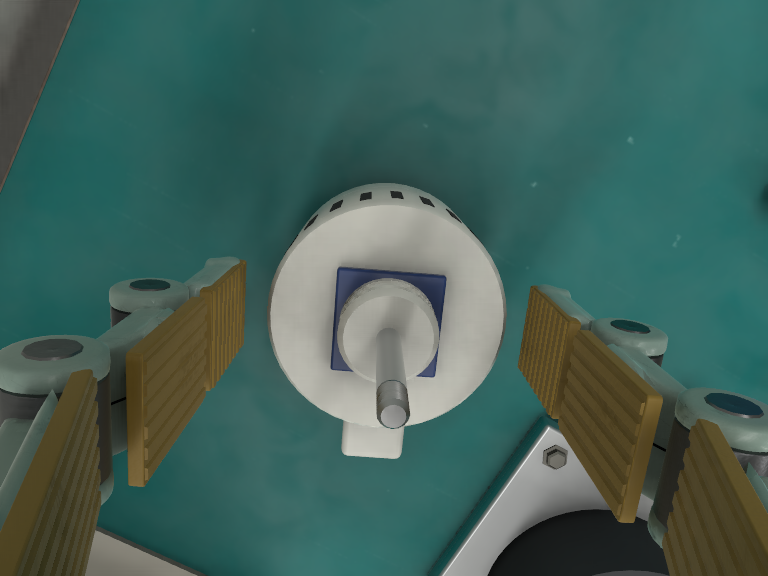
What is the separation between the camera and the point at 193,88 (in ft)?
0.85

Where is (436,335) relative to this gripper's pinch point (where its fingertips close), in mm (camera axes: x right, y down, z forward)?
(16, 0, -8)

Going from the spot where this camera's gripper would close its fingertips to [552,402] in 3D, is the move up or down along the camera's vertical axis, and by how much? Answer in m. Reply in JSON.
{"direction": "down", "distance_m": 0.020}

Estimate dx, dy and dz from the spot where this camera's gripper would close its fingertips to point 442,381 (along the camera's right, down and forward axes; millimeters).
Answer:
(20, 18, 15)

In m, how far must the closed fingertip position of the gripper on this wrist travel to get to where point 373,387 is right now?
0.03

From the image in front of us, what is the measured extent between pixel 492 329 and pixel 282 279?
75 millimetres

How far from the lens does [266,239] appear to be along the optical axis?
27.6 centimetres

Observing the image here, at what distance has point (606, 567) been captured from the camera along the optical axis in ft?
0.87

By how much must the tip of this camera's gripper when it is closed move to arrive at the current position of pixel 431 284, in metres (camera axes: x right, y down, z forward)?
(0.015, -0.016, 0.002)

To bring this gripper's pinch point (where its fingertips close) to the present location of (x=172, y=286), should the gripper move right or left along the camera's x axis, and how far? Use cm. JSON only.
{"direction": "left", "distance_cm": 6.1}

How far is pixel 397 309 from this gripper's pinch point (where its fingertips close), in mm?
14

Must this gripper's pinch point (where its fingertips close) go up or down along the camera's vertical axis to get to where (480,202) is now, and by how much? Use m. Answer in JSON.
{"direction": "up", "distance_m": 0.054}

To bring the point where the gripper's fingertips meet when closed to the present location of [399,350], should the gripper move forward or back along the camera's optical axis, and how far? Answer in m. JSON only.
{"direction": "back", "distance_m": 0.026}

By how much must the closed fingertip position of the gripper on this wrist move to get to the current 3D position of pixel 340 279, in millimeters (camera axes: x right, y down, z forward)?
(-15, -18, 1)

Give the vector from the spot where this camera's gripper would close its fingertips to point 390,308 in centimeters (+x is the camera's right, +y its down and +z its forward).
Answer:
(0.1, -0.9, -1.1)

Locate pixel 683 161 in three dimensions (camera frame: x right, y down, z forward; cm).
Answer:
(13.5, -5.7, 26.9)

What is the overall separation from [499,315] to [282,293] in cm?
7.5

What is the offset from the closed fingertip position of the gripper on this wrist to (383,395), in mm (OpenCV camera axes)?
(-1, 11, -55)

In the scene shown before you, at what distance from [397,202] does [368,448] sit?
11.2 cm

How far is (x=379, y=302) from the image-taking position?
18.8cm
